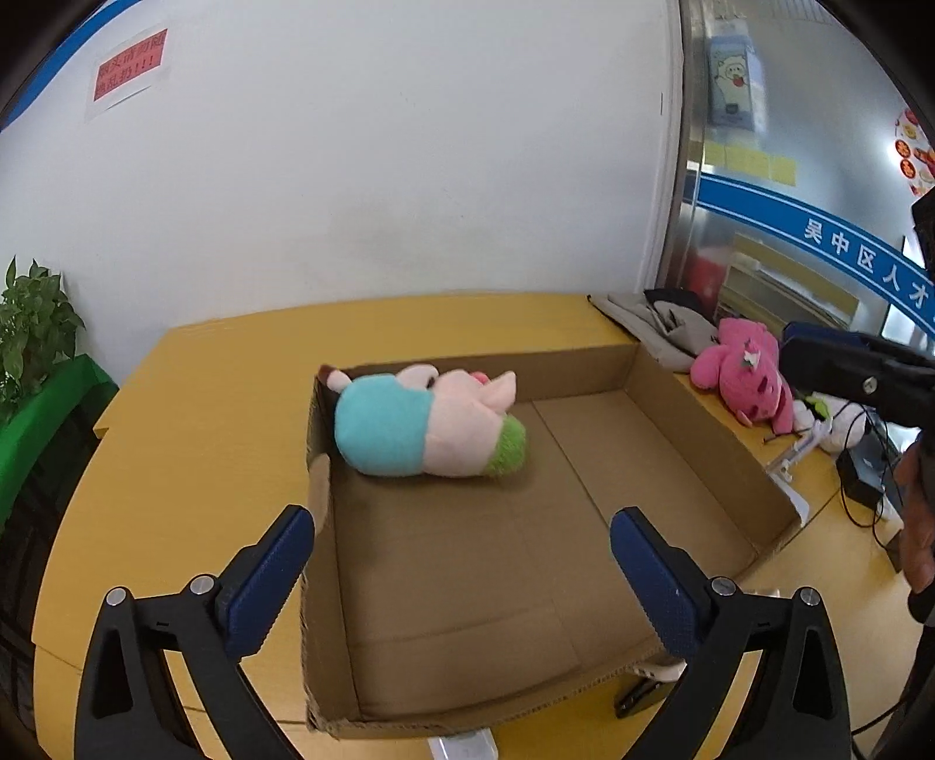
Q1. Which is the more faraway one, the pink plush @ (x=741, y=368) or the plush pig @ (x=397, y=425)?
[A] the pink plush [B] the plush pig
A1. A

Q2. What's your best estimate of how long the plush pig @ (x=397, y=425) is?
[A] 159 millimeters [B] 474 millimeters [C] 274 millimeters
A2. A

